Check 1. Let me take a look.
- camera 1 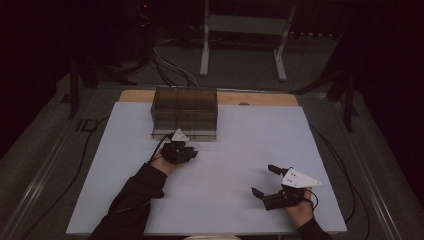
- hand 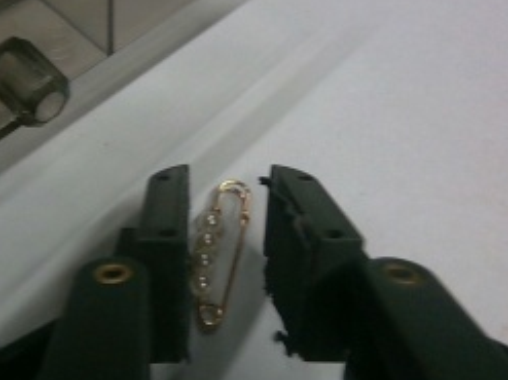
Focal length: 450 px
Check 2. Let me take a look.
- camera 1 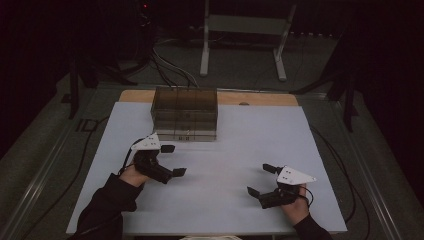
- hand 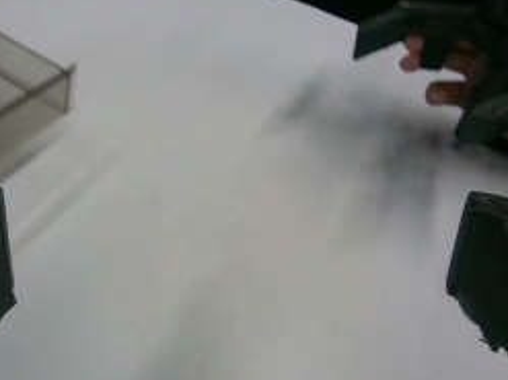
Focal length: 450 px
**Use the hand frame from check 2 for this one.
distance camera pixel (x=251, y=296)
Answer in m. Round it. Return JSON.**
{"estimate_m": 0.24}

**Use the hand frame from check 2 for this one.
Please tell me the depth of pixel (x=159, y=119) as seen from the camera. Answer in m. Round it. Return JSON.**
{"estimate_m": 0.31}

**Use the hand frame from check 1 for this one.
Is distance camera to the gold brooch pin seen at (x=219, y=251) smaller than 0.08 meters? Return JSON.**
{"estimate": false}

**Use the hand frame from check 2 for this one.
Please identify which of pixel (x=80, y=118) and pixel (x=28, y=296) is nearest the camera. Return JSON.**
{"estimate": "pixel (x=28, y=296)"}

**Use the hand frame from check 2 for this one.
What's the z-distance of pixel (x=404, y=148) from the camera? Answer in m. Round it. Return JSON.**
{"estimate_m": 0.39}

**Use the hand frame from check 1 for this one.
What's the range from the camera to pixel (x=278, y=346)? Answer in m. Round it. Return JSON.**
{"estimate_m": 0.11}

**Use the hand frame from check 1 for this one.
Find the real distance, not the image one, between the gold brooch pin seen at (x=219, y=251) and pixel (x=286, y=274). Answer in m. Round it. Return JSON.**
{"estimate_m": 0.03}

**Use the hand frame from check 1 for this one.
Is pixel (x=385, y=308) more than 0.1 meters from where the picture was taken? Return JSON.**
{"estimate": false}

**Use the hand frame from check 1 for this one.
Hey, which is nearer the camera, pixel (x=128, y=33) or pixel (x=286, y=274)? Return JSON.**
{"estimate": "pixel (x=286, y=274)"}

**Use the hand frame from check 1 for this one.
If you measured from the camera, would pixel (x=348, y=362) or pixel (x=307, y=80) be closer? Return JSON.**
{"estimate": "pixel (x=348, y=362)"}

